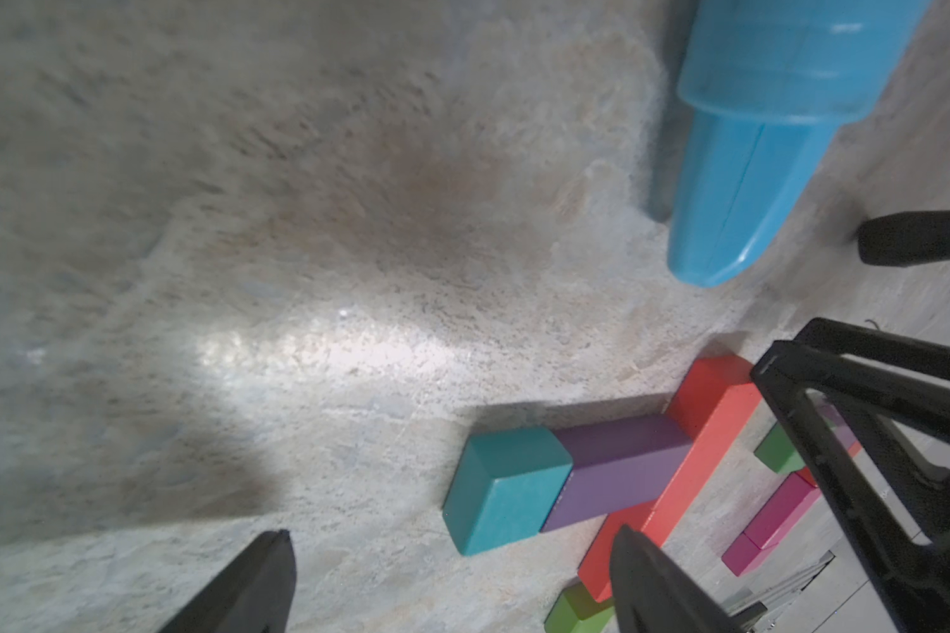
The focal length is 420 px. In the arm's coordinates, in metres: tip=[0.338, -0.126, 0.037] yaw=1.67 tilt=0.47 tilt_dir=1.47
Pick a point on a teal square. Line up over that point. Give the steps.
Teal square: at (510, 485)
Where the gripper would land: (416, 461)
Error right in the image ≈ 0.021 m
Error up in the image ≈ -0.003 m
Image right, in the arm's axes = (cos(yaw), sin(yaw)) = (cos(1.67), sin(1.67)) = (-0.099, 0.995)
Image up, in the arm's axes = (-sin(yaw), cos(yaw)) = (-0.995, -0.099)
Move = error right × image right + error up × image up = 0.021 × (-0.099, 0.995) + (-0.003) × (-0.995, -0.099) = (0.001, 0.021) m
Goal = tip + move = (0.338, -0.126) + (0.001, 0.021) = (0.339, -0.105) m
Distance to move = √(0.001² + 0.021²) = 0.021 m
Lined up to begin with (within 0.02 m)? 0.021 ≥ 0.02, so no
